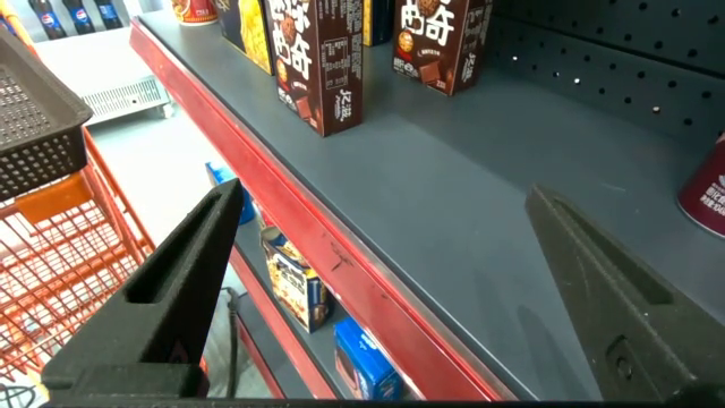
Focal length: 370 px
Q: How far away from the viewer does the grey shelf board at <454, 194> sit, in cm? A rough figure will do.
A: 29
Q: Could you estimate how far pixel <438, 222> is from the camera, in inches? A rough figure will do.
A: 10
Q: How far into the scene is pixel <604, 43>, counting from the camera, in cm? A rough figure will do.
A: 36
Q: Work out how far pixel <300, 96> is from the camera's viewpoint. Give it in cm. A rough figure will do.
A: 35
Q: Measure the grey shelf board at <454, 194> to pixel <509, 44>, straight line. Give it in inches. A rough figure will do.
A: 10
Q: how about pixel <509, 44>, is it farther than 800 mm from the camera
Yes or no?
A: No
